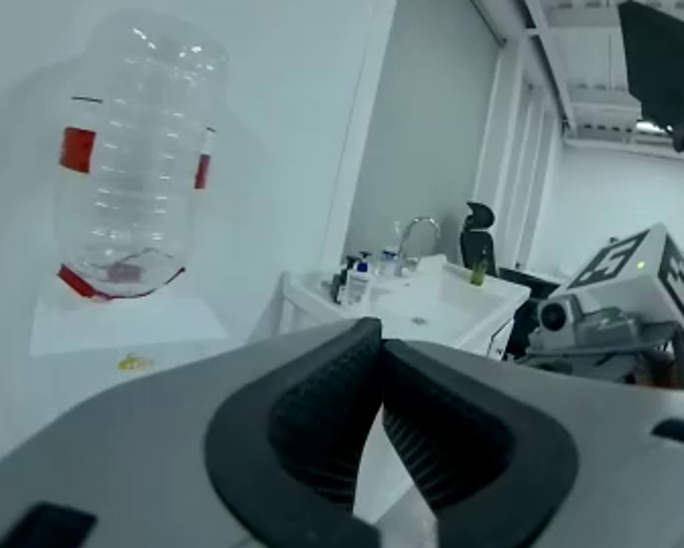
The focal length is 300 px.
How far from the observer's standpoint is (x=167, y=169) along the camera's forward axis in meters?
0.43

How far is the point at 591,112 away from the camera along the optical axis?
3.25m

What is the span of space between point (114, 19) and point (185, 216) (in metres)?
0.33

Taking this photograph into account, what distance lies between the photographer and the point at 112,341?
407 millimetres

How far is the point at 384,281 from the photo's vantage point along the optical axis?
3.813ft

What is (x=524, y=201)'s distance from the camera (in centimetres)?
291.1

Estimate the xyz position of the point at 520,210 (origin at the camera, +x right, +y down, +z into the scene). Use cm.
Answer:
(193.5, -62.2, 295.0)

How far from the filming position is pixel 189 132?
0.43 metres

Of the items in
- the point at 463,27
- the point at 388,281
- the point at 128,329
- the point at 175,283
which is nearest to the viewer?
the point at 128,329

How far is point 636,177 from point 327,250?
17.361 ft

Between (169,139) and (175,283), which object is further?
(175,283)

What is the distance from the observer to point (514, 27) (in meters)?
1.65

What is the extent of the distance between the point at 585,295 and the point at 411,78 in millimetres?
1426

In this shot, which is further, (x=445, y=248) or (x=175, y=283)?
(x=445, y=248)

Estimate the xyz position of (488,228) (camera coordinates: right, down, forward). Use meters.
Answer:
(1.080, -0.305, 2.108)

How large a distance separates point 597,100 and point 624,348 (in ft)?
14.55

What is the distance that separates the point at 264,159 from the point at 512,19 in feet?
7.49

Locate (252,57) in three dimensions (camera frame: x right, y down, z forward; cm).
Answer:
(-23.8, -51.7, 62.5)

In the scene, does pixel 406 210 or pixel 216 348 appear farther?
pixel 406 210

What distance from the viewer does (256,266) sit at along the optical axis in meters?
0.88

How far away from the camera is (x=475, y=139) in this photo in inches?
78.17

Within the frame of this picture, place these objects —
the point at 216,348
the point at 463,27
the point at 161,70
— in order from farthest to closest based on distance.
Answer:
the point at 463,27, the point at 216,348, the point at 161,70

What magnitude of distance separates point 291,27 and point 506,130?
205.9 cm
